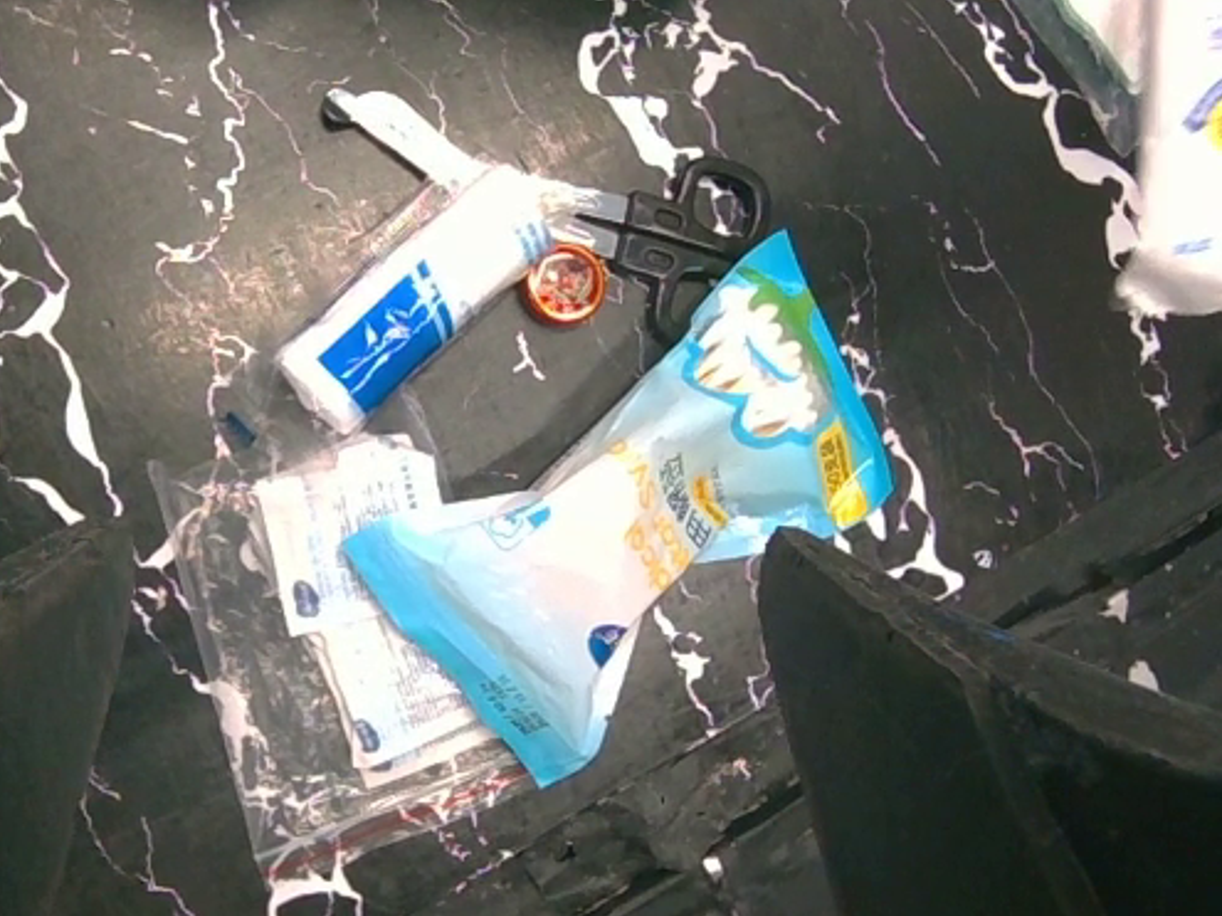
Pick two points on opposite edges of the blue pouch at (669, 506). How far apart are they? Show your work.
Real size ~ 15.4 cm
Edges: (444, 667), (848, 379)
Apparent size = sqrt((848 - 444)**2 + (667 - 379)**2) = 496 px
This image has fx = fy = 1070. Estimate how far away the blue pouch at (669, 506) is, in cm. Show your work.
Depth = focal length * real size / apparent size = 1070 * 15.4 / 496 = 33.2 cm
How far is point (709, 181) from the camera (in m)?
0.344
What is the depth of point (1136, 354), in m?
0.372
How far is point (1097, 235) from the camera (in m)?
0.371
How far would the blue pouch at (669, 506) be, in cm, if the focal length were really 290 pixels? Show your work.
Depth = focal length * real size / apparent size = 290 * 15.4 / 496 = 9.0 cm
